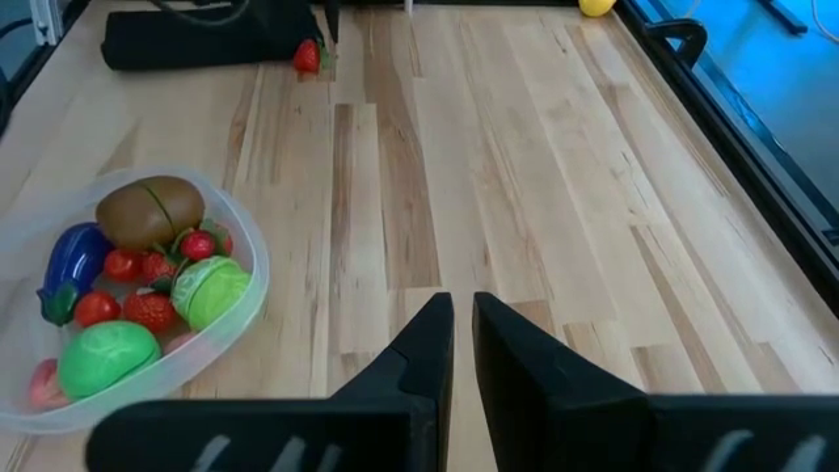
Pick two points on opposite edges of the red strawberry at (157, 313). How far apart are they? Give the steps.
Physical size ≈ 3.6 cm
Edge pixels: (126, 298), (176, 322)
Size in the image = √((176 - 126)² + (322 - 298)²) = 55 px
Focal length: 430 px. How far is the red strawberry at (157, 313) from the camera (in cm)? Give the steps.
Distance from the camera = focal length · physical size / size in the image = 430 · 3.6 / 55 = 28.1 cm
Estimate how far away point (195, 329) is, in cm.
27.4
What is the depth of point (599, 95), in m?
0.506
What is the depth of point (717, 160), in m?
0.449
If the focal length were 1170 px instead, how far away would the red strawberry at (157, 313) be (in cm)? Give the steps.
Distance from the camera = focal length · physical size / size in the image = 1170 · 3.6 / 55 = 76.6 cm
